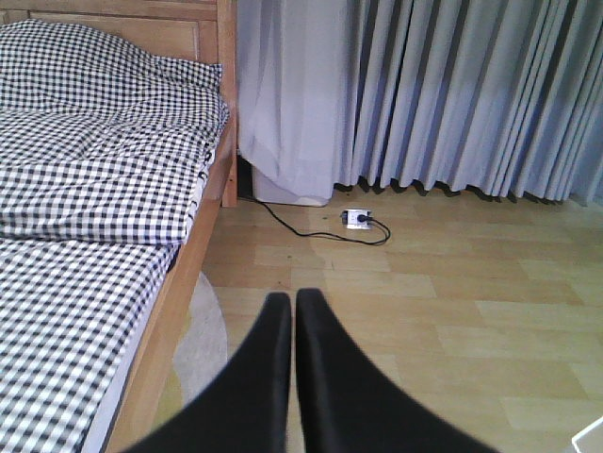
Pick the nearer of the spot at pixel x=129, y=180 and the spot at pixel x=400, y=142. The spot at pixel x=129, y=180.
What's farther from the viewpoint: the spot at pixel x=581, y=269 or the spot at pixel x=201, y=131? The spot at pixel x=581, y=269.
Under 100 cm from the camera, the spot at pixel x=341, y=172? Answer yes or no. No.
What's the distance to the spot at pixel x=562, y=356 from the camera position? 139 cm.
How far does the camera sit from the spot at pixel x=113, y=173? 97 cm.
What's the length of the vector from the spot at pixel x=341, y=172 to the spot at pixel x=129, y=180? 130 cm.
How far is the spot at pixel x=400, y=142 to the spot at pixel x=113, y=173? 141 cm.
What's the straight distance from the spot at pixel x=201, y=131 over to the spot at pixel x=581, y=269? 148 cm.
